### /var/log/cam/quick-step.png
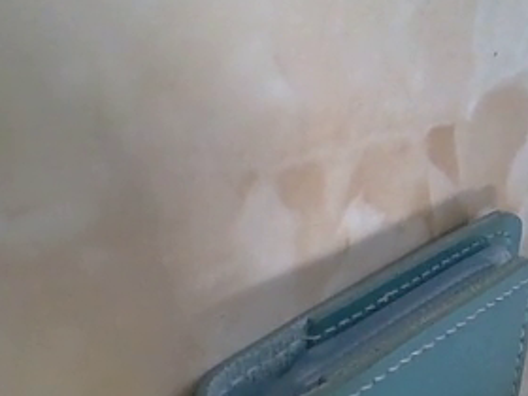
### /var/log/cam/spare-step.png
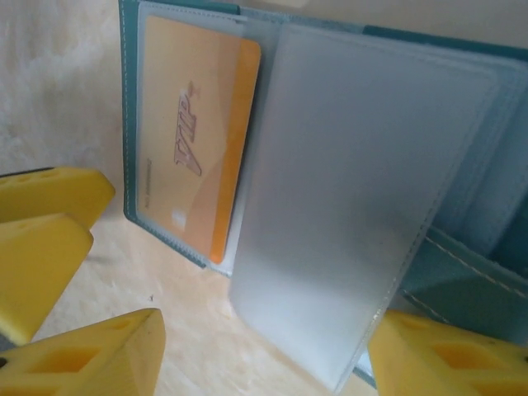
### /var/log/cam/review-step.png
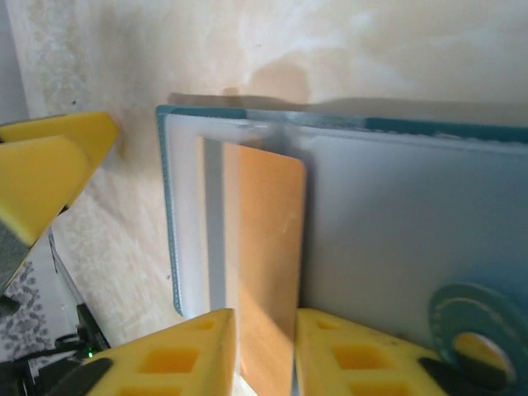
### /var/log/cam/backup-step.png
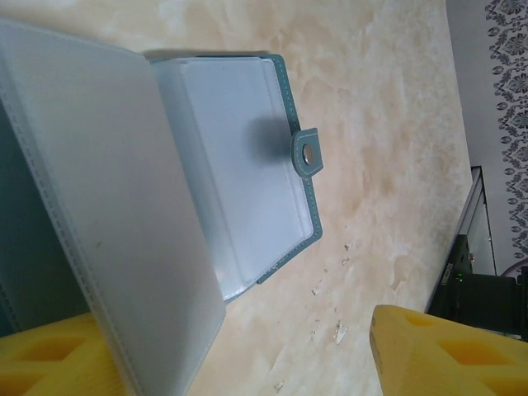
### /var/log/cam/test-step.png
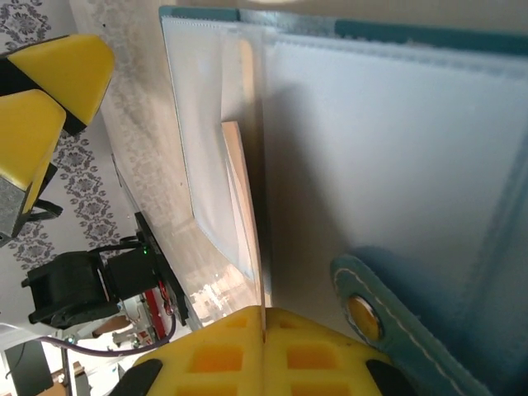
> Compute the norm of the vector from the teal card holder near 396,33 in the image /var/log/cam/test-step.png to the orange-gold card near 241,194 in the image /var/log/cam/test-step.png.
roughly 6 cm
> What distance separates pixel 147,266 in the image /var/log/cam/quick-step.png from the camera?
roughly 8 cm
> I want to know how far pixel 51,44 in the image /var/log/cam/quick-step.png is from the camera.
roughly 7 cm
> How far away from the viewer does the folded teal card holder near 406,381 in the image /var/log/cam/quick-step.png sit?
roughly 10 cm
